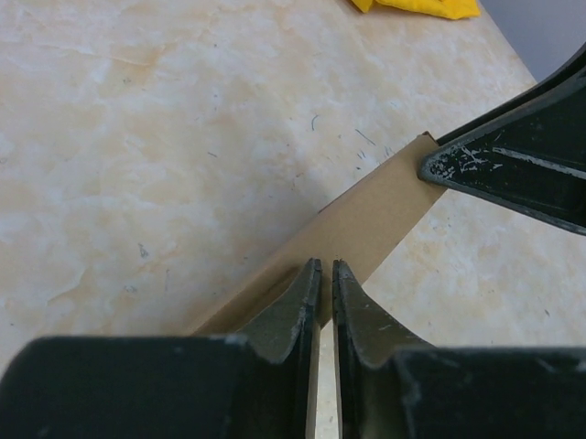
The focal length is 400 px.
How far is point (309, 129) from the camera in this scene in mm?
357

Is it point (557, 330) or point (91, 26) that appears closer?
point (91, 26)

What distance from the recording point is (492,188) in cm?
18.1

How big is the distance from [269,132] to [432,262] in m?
0.19

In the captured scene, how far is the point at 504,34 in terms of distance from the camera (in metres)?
0.62

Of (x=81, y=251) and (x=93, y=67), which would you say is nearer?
(x=81, y=251)

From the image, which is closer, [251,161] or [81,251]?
[81,251]

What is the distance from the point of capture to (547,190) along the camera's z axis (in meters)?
0.17

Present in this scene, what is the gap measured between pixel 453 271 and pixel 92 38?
1.173 ft

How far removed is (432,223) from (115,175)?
0.897ft

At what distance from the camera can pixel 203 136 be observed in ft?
1.03

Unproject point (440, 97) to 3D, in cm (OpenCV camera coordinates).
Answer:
(17.5, -14.5, 45.4)

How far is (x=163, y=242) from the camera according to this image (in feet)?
0.89

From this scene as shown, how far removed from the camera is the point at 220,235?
28.8 cm

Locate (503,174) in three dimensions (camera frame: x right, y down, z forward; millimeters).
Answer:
(98, -21, 177)

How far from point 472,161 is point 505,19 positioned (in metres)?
0.59

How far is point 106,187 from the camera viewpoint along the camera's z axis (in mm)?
271

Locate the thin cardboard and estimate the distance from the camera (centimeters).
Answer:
(371, 220), 17.5 centimeters
